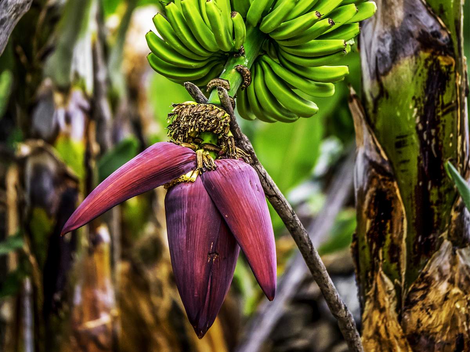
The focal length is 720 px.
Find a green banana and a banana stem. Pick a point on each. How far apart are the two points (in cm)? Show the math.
Green banana: at (300, 81), depth ~ 109.2 cm
Banana stem: at (242, 60), depth ~ 100.2 cm
Gap in the image plane ~ 9.0 cm
Depth gap = 109.2 - 100.2 = 9.0 cm
Total distance = sqrt(gap in the image plane**2 + depth gap**2) = sqrt(9.0**2 + 9.0**2) = 12.7 cm
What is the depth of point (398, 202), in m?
1.168
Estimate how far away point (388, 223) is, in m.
1.179
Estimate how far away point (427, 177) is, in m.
1.159
